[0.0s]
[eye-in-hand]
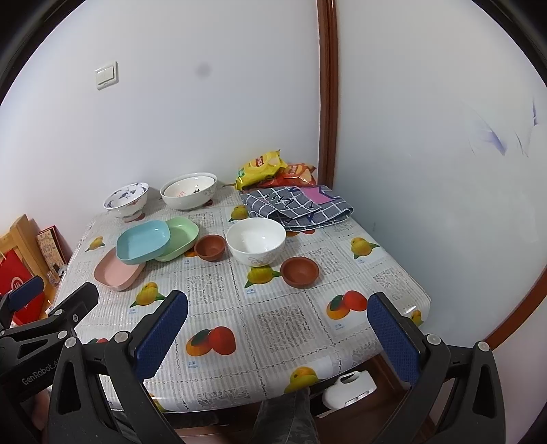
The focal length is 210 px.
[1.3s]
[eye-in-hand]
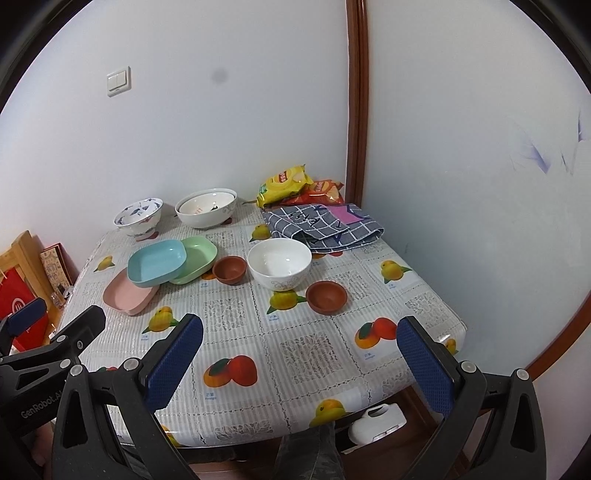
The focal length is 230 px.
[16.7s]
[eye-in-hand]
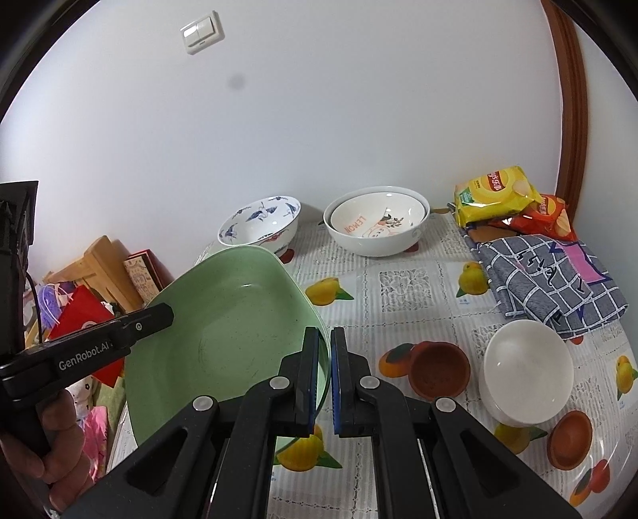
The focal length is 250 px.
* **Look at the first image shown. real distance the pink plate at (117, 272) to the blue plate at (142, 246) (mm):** 96
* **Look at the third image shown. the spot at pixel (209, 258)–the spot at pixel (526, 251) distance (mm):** 435
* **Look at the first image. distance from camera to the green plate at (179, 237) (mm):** 511
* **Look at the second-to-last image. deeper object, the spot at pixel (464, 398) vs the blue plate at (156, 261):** blue plate at (156, 261)
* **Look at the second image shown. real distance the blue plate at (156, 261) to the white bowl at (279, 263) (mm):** 291
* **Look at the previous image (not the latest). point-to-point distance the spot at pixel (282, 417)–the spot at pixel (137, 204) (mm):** 771
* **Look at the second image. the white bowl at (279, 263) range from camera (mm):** 478
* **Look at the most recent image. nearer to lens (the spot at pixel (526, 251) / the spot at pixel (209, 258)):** spot at pixel (209, 258)
